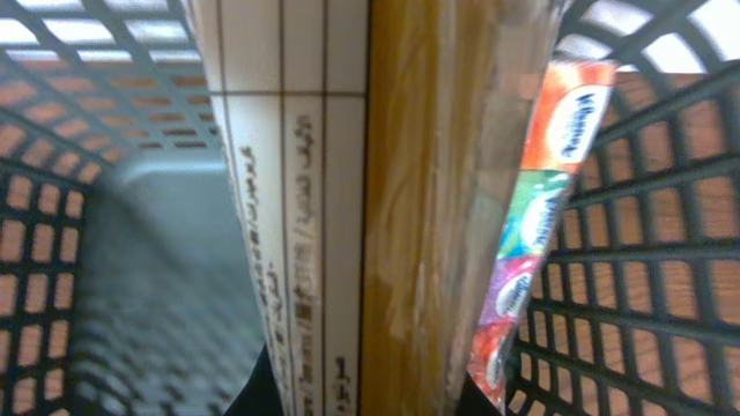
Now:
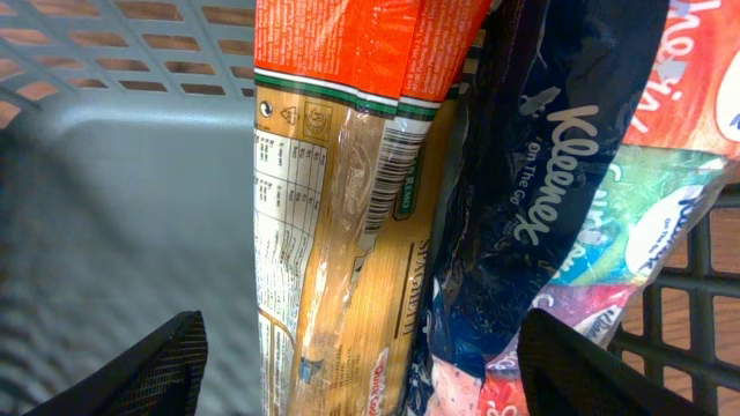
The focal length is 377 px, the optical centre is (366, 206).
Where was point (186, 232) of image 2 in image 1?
[223, 253]
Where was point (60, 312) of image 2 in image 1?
[130, 320]
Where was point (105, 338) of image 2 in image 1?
[164, 338]
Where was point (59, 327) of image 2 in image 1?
[129, 332]
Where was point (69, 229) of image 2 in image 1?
[135, 256]
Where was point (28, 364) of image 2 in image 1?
[108, 362]
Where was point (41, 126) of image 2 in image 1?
[113, 180]
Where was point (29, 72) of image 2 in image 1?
[111, 142]
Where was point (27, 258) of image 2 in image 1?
[104, 279]
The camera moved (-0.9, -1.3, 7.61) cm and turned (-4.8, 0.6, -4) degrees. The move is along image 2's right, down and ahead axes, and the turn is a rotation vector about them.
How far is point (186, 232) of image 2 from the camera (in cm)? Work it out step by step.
Same point in image 1: (223, 253)
Lens distortion: small
With the camera's turn undone = (223, 253) rotated by (4.8, -0.6, 4) degrees = (217, 211)
Shift in x = 217 - 186 = 31 px
Pixels from centre = 217 - 366 = -149 px
Depth = (focal length × move right - pixels from centre × move ahead) / shift = (377 × (-0.9) - (-149) × 7.61) / 31 = (-339.3 - (-1133.89)) / 31 = 794.59 / 31 = 25.6 cm
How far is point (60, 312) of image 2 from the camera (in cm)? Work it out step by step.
Same point in image 1: (130, 320)
Lens distortion: small
With the camera's turn undone = (130, 320) rotated by (4.8, -0.6, 4) degrees = (123, 270)
Shift in x = 123 - 60 = 63 px
Pixels from centre = 123 - 366 = -243 px
Depth = (focal length × move right - pixels from centre × move ahead) / shift = (377 × (-0.9) - (-243) × 7.61) / 63 = (-339.3 - (-1849.23)) / 63 = 1509.93 / 63 = 24.0 cm
